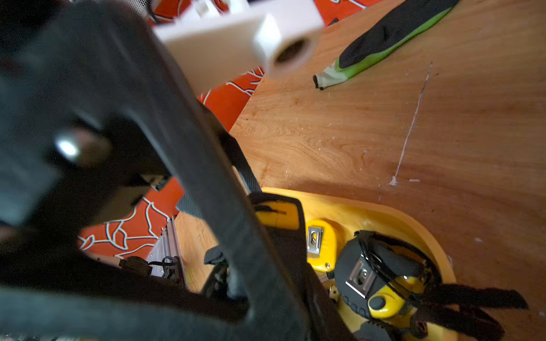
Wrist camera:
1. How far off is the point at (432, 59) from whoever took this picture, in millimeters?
Roughly 262mm
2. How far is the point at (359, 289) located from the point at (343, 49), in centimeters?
Roughly 43.9cm
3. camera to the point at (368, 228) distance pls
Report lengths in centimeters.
Roughly 20.2cm
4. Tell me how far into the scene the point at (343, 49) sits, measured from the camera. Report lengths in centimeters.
Roughly 42.6cm
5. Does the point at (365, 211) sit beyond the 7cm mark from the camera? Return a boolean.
True
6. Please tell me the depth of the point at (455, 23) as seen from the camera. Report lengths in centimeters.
Roughly 26.3cm
